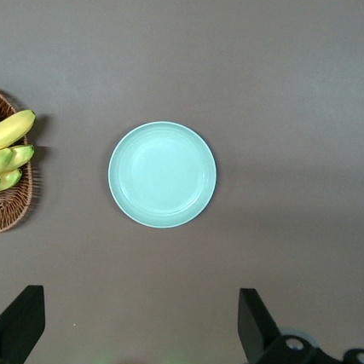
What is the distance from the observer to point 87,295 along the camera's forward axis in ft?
2.200

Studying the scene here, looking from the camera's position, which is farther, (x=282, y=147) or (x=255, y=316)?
(x=282, y=147)

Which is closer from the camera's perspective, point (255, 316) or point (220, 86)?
point (255, 316)

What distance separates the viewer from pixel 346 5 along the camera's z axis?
592 millimetres

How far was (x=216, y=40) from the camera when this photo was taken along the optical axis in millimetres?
591

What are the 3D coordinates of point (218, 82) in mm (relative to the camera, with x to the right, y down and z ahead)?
(66, -181, 605)

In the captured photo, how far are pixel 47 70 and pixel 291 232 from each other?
55.5 centimetres

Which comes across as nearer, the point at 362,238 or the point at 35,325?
the point at 35,325

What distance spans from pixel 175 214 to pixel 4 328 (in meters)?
0.527

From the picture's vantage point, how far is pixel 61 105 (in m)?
0.598

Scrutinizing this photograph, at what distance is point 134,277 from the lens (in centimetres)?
66.7

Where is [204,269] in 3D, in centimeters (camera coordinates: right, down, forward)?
(4.4, 17.7, 67.0)

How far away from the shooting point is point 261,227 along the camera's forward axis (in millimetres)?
659

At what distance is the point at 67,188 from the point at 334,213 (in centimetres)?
52.4

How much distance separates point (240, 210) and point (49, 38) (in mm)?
477

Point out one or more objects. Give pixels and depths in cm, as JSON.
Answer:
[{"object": "pale mint-green plate", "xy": [162, 176], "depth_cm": 62.9}]

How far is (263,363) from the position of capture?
0.094 meters

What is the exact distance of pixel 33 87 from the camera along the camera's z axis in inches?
23.21
